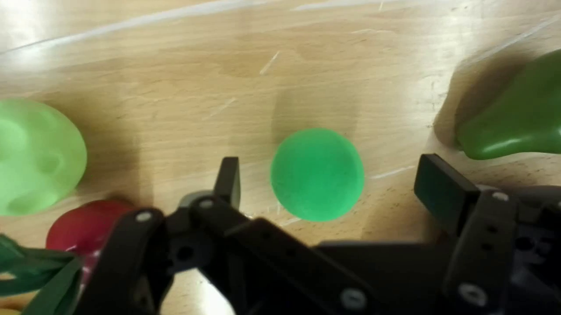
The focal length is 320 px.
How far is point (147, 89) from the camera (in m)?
0.205
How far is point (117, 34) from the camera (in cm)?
19.2
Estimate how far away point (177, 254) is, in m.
0.106
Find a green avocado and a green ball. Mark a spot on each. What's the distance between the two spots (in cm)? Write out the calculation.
Green avocado: at (517, 127), depth ≈ 19.9 cm
Green ball: at (41, 141), depth ≈ 16.5 cm
Offset across the image ≈ 26.9 cm
Depth offset = 19.9 - 16.5 = 3.4 cm
Total distance = sqrt(offset across the image^2 + depth offset^2) = sqrt(26.9^2 + 3.4^2) = 27.1 cm
